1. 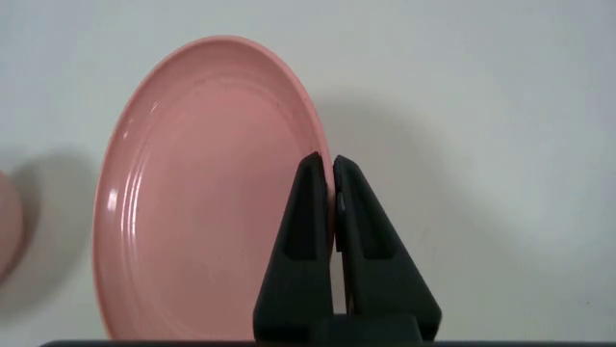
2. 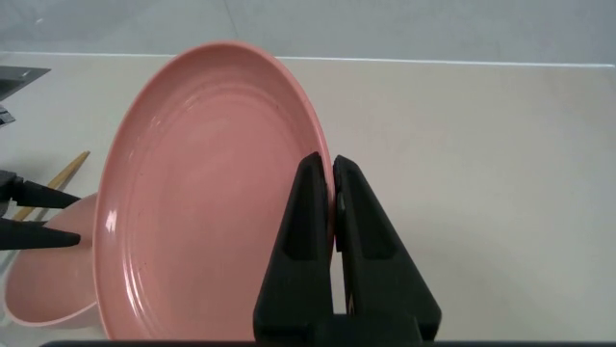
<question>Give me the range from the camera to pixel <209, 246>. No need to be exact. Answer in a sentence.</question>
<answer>The z-distance from the camera to pixel <209, 246> is 16 centimetres.</answer>
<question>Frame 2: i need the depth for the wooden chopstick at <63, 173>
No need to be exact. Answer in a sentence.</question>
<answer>The depth of the wooden chopstick at <63, 173> is 50 centimetres.</answer>
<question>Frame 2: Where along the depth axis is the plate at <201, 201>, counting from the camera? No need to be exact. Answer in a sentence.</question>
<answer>In camera coordinates, the plate at <201, 201> has a depth of 17 centimetres.</answer>
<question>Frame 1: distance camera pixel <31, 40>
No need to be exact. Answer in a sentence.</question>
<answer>The distance between the lens and pixel <31, 40> is 38 centimetres.</answer>
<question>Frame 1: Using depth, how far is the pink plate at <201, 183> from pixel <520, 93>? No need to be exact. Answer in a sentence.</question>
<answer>In the real scene, the pink plate at <201, 183> and pixel <520, 93> are separated by 20 centimetres, point to point.</answer>
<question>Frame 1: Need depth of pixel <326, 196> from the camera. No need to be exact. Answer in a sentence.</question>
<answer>Measured from the camera, pixel <326, 196> is 10 centimetres away.</answer>
